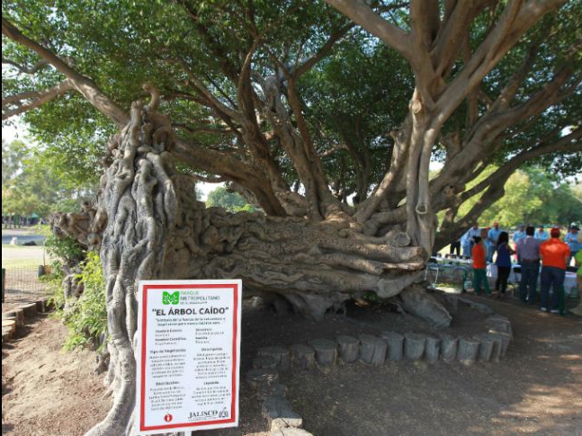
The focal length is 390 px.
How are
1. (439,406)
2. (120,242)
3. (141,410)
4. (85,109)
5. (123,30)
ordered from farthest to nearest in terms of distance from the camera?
(85,109), (123,30), (439,406), (120,242), (141,410)

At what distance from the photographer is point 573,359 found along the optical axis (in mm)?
5505

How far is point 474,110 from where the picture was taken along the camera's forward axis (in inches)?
273

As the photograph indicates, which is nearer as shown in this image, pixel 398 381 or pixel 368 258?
pixel 398 381

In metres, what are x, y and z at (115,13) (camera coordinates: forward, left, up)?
(5.65, 2.56, 3.00)

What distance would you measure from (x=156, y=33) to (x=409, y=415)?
6038 mm

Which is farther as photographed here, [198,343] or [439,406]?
[439,406]

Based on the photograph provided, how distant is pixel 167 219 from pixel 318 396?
232 centimetres

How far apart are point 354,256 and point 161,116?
10.2 feet

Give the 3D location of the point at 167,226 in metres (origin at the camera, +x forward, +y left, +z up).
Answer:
(3.47, 1.10, -0.08)

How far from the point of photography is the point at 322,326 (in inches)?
208

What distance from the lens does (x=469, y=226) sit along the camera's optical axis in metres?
7.80

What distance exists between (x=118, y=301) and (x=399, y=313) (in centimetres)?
431

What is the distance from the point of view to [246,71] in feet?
20.8

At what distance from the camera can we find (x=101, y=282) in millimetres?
4476

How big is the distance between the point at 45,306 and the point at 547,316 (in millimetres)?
9662

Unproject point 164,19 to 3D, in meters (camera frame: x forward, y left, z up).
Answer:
(5.59, 1.83, 2.87)

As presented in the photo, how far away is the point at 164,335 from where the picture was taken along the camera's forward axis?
7.54 ft

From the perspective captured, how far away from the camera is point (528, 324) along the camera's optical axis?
6973 mm

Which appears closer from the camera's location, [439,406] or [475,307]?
[439,406]

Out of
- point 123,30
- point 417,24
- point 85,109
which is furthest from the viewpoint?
point 85,109

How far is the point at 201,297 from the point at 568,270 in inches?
414

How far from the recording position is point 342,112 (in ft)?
30.1
